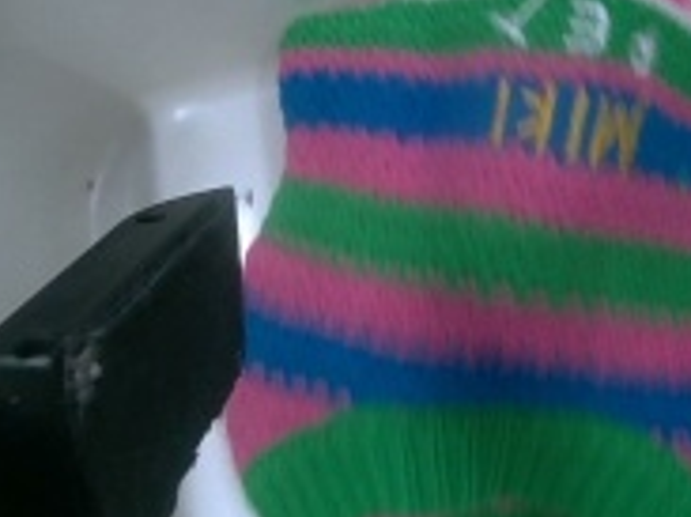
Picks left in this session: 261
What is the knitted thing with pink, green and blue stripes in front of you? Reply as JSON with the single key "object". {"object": "sock"}
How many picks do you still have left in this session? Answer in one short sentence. I have 261 picks left in this session.
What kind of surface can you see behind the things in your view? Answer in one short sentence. Behind them is a smooth, white, curved surface, like the inside of a basin or tub.
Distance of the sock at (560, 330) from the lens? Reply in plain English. The camera is separated from the sock at (560, 330) by 16.8 cm.
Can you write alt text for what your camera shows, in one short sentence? A brightly striped sock with yellow lettering fills much of the view, beside a black gripper finger.
